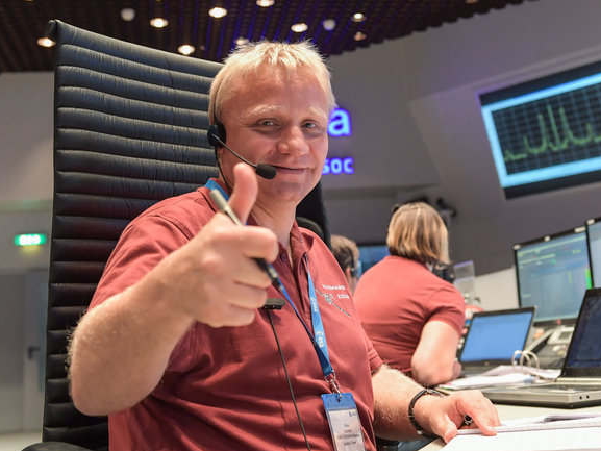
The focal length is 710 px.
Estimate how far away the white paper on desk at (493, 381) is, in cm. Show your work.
Opposite edges: (439, 387), (536, 379)
Actual size ~ 30.3 cm
Apparent size = sqrt((536 - 439)**2 + (387 - 379)**2) = 97 px
Depth = focal length * actual size / apparent size = 710 * 30.3 / 97 = 221.8 cm
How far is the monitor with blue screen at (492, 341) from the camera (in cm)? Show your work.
Opposite edges: (461, 376), (535, 308)
Actual size ~ 41.7 cm
Apparent size = sqrt((535 - 461)**2 + (376 - 308)**2) = 100 px
Depth = focal length * actual size / apparent size = 710 * 41.7 / 100 = 296.1 cm
